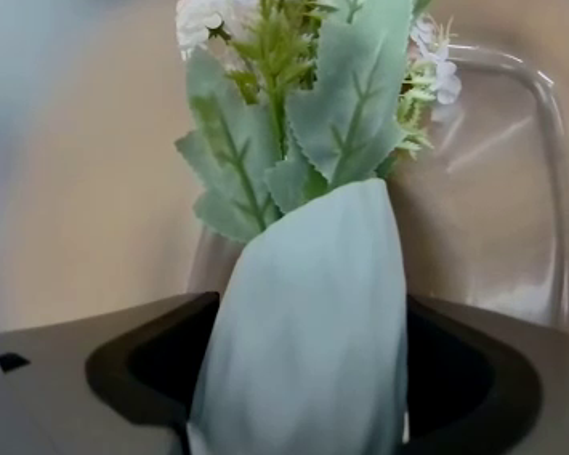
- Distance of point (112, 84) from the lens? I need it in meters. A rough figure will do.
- Around 0.21 meters.
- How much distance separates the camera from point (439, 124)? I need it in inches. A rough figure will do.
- I'd say 4 inches.
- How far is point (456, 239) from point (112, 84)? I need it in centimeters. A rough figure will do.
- Somewhere around 34 centimeters.
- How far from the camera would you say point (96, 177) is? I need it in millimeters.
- I'd estimate 183 millimeters.
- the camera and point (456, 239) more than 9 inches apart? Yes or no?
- No.
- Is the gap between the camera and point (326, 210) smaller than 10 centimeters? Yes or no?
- Yes.
